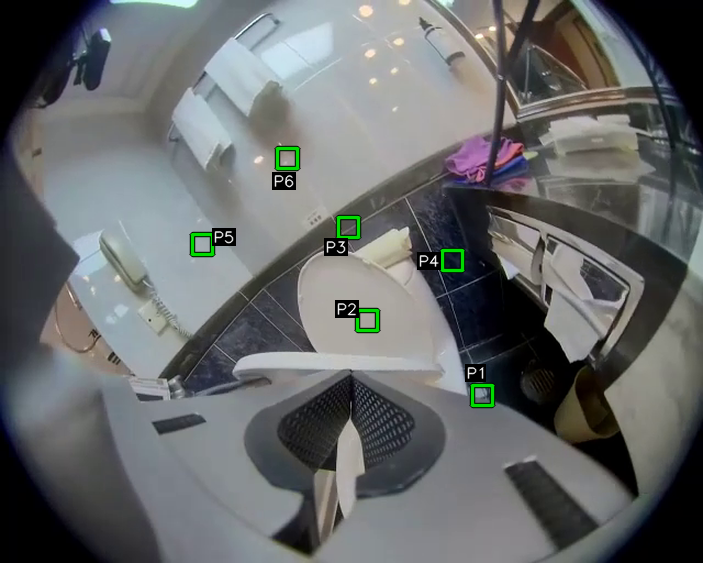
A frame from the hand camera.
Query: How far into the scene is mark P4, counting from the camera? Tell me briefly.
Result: 532 mm, roughly.
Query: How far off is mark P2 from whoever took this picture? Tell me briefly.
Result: Roughly 432 mm from the viewpoint.
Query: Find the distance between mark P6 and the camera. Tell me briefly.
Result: I'd say 418 mm.
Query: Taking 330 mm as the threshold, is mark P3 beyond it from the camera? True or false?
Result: true
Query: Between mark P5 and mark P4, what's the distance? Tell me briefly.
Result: I'd say 943 mm.
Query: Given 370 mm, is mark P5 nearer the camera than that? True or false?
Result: false
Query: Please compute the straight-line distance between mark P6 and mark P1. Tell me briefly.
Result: About 1174 mm.
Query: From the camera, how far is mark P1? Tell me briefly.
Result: I'd say 543 mm.
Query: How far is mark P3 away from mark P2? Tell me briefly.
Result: Around 302 mm.
